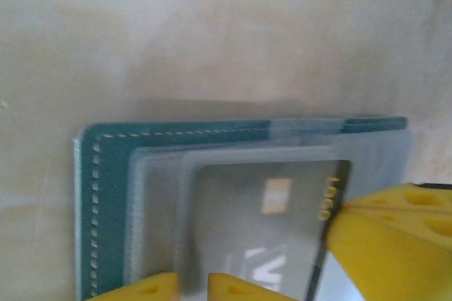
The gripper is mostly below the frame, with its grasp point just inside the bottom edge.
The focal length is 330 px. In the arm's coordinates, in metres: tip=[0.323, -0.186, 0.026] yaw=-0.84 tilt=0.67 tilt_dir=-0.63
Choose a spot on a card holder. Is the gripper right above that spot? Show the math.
Card holder: pixel (104, 217)
Going straight down, the gripper lands at: (187, 284)
Error right in the picture ≈ -0.021 m
Error up in the picture ≈ 0.027 m
Picture right, in the arm's axes = (cos(yaw), sin(yaw)) = (cos(-0.84), sin(-0.84)) = (0.667, -0.745)
Picture up, in the arm's axes = (-sin(yaw), cos(yaw)) = (0.745, 0.667)
Move = error right * picture right + error up * picture up = -0.021 * (0.667, -0.745) + 0.027 * (0.745, 0.667) = (0.006, 0.034) m
New position = tip + move = (0.323, -0.186) + (0.006, 0.034) = (0.329, -0.152) m
Distance to move = sqrt(0.006^2 + 0.034^2) = 0.035 m
Lined up (within 0.02 m)? 0.035 >= 0.02, so no
